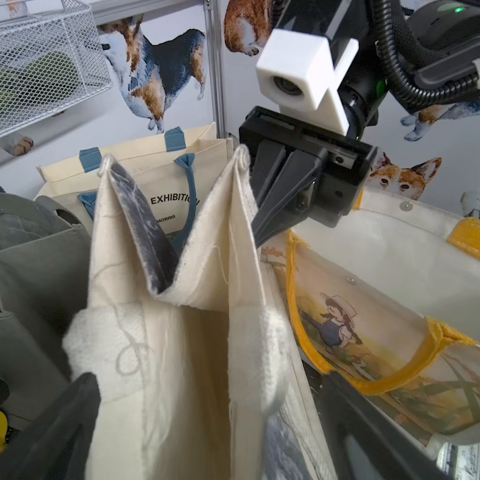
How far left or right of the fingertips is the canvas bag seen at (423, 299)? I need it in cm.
Should be 29.0cm to the right.
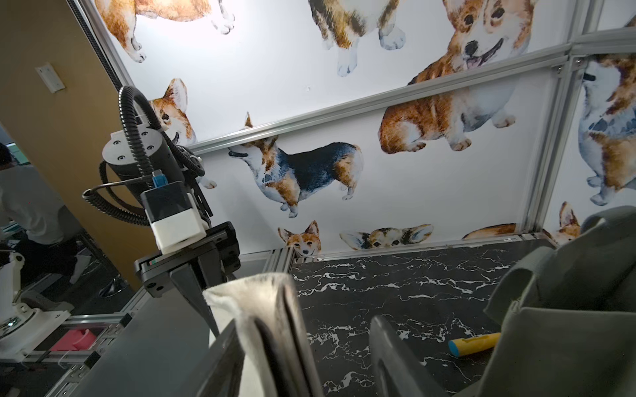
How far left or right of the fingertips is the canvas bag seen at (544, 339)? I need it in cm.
Should be 21.8cm to the right.
